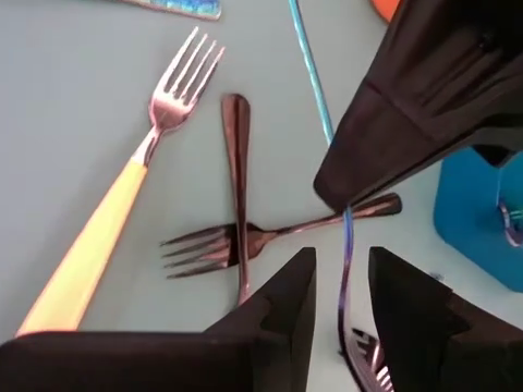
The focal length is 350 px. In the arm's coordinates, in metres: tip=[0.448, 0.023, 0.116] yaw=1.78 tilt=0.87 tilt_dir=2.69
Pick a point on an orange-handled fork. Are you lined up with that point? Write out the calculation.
Orange-handled fork: at (57, 311)
Going straight down, the gripper lands at: (205, 281)
Offset right in the image: about -0.069 m
Offset up in the image: about -0.016 m
Image right, in the arm's axes = (cos(yaw), sin(yaw)) = (cos(1.78), sin(1.78)) = (-0.208, 0.978)
Image up, in the arm's axes = (-sin(yaw), cos(yaw)) = (-0.978, -0.208)
Move = offset right * image right + offset up * image up = -0.069 * (-0.208, 0.978) + (-0.016) * (-0.978, -0.208) = (0.030, -0.064) m
New position = tip + move = (0.448, 0.023) + (0.030, -0.064) = (0.478, -0.041) m
Distance to move = sqrt(0.030^2 + (-0.064)^2) = 0.071 m
Lined up (within 0.02 m)? 0.071 >= 0.02, so no
